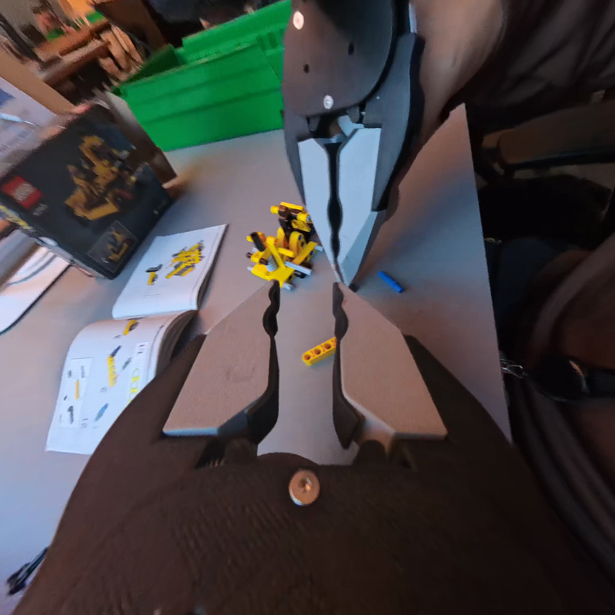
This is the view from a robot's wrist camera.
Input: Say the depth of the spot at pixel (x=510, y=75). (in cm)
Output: roughly 18.5 cm
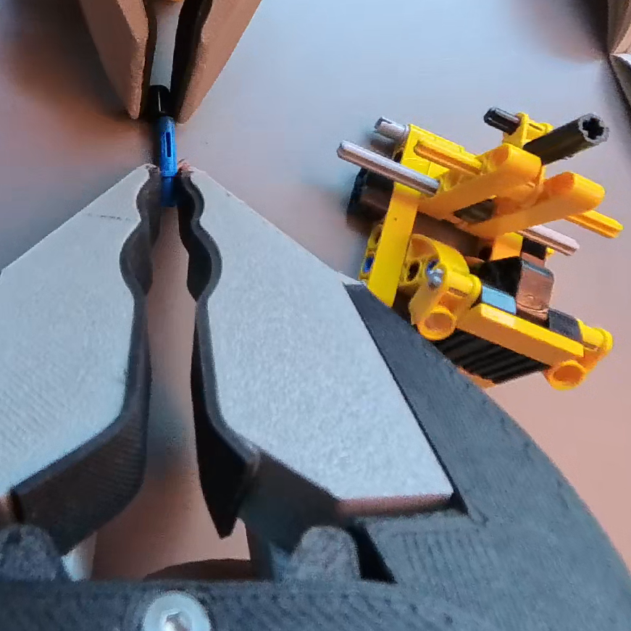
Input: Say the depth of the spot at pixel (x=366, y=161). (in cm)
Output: roughly 15.6 cm
